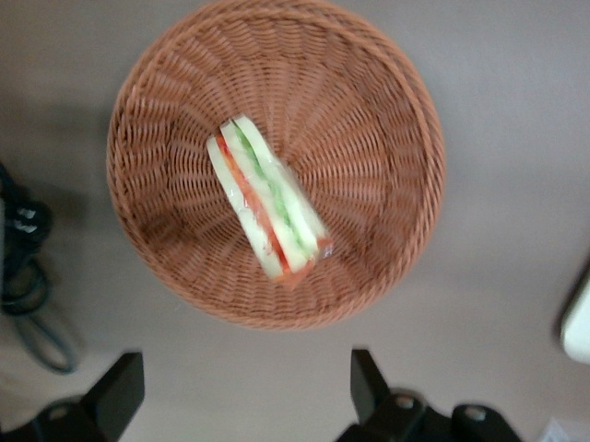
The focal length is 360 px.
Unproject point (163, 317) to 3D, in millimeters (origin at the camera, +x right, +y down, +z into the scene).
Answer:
(-159, 109, 422)

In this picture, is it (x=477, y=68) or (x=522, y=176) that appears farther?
(x=522, y=176)

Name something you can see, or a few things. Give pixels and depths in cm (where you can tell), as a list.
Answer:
- dark cable (28, 305)
- sandwich (268, 210): 27.0 cm
- round reddish-brown wicker basket (369, 110): 32.7 cm

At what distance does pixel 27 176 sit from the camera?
36.7 centimetres

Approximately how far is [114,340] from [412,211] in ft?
1.249

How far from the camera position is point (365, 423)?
0.310 feet

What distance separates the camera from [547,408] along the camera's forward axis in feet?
1.479

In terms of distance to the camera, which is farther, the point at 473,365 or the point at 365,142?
the point at 473,365

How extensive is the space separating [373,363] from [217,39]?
0.267 metres

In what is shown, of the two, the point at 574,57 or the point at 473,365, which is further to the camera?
the point at 473,365

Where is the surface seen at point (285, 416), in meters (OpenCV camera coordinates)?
(-0.016, 0.254, 0.472)

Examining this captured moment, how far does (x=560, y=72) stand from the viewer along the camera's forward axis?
0.315m

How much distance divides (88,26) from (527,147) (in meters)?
0.419

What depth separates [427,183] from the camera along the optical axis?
0.302 meters

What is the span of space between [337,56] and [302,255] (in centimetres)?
16.9

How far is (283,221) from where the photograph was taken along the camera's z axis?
264mm

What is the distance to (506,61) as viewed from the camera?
314 millimetres

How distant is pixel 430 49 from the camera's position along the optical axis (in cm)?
31.2
